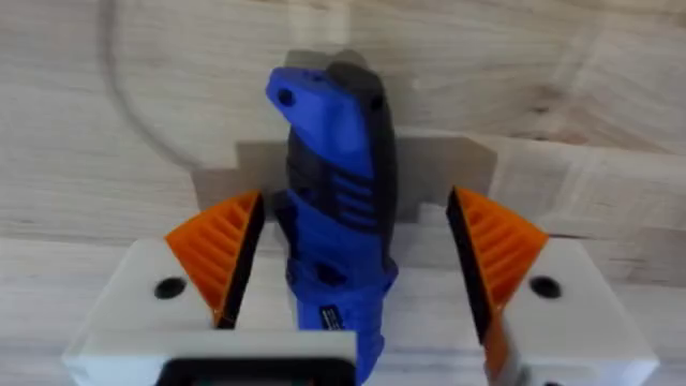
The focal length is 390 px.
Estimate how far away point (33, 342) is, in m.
0.27
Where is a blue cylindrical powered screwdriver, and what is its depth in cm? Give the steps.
Pixel: (334, 207)
Opposite edges: (282, 227), (393, 219)
Span in pixels = sqrt((393 - 282)^2 + (227 - 219)^2) = 111 px
Physical span ≈ 5.0 cm
Distance = focal length * physical span / span in pixels = 390 * 5.0 / 111 = 17.6 cm
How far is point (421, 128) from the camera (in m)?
0.18
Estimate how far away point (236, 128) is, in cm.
18.2
